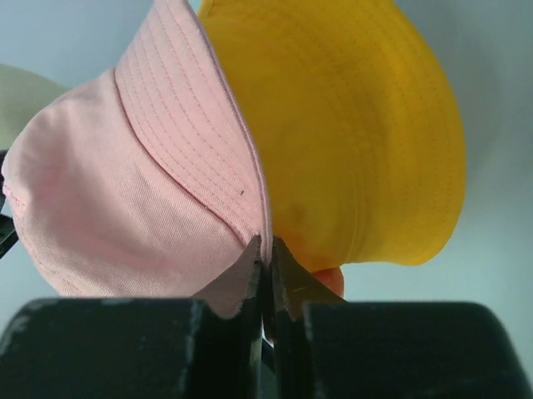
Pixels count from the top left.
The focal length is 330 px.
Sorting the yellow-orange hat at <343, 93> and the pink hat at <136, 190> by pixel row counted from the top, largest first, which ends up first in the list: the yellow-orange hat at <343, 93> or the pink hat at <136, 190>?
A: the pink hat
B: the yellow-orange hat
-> A: the pink hat
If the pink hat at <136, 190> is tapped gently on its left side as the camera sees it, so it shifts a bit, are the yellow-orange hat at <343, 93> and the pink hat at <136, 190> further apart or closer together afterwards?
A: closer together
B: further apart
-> A: closer together
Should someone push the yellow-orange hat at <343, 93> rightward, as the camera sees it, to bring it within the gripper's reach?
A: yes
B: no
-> B: no
